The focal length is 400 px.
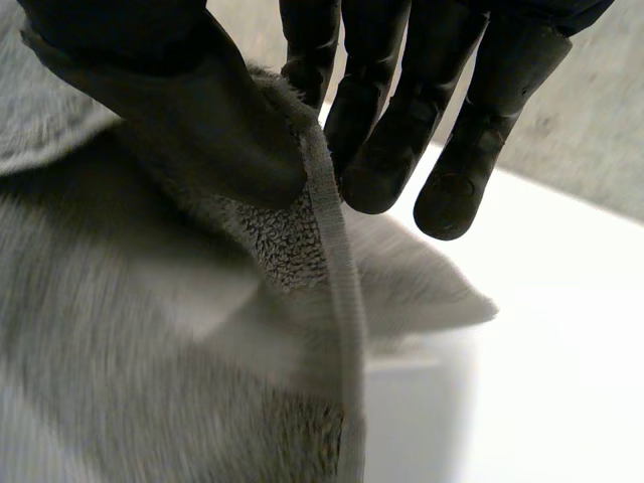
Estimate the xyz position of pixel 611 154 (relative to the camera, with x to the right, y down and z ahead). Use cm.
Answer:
(36.1, -10.3, 48.4)

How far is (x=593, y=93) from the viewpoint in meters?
0.478

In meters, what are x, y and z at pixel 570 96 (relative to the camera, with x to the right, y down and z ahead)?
(0.315, -0.178, 0.491)

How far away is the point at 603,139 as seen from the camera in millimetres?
485

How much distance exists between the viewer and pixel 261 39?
728 mm

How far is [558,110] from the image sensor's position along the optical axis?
1.648ft

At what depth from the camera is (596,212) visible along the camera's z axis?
48.4 cm

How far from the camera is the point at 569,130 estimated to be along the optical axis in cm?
50.2

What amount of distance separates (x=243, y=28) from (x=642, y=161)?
66.9cm

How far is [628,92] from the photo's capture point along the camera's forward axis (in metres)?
0.460

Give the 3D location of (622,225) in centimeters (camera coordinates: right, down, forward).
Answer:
(35.8, -1.4, 46.2)

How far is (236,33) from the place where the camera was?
2.475 feet

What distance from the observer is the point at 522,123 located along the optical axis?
1.733 feet
